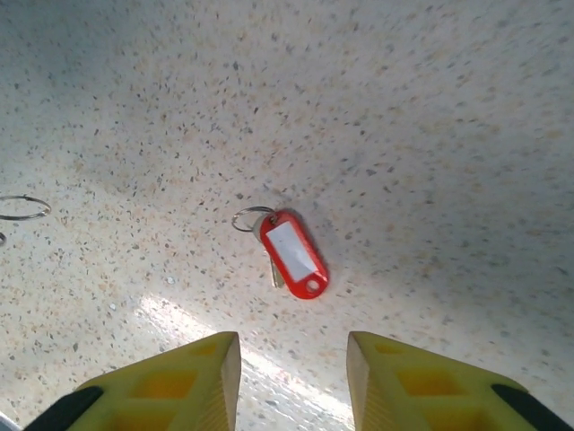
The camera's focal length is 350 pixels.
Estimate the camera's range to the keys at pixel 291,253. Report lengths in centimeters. about 18.3 cm
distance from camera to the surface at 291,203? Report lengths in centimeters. about 18.7 cm
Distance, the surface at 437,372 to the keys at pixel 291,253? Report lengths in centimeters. about 11.7 cm
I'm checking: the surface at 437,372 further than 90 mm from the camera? no
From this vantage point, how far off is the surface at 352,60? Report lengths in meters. about 0.184 m
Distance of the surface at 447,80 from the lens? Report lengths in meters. about 0.173 m
